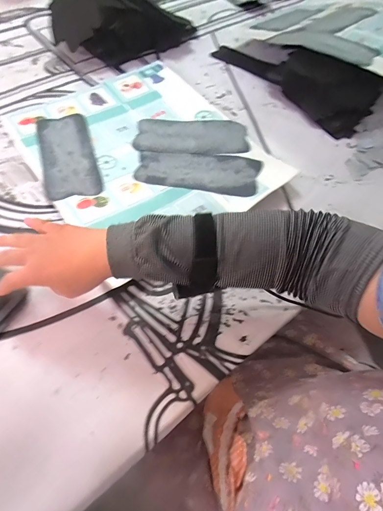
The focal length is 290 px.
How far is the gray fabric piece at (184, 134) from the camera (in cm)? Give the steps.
Opposite edges: (132, 141), (248, 142)
True size ≈ 24.1 cm
Size in pixels = √((248 - 132)² + (142 - 141)²) = 116 px
Distance from the camera = focal length · true size / size in pixels = 290 · 24.1 / 116 = 60.2 cm
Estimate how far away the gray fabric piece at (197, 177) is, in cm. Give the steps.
Opposite edges: (140, 162), (256, 179)
True size ≈ 22.3 cm
Size in pixels = √((256 - 140)² + (179 - 162)²) = 117 px
Distance from the camera = focal length · true size / size in pixels = 290 · 22.3 / 117 = 55.3 cm
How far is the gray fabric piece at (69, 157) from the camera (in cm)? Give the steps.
Opposite edges: (69, 115), (81, 196)
True size ≈ 15.7 cm
Size in pixels = √((81 - 69)² + (196 - 115)²) = 82 px
Distance from the camera = focal length · true size / size in pixels = 290 · 15.7 / 82 = 55.5 cm
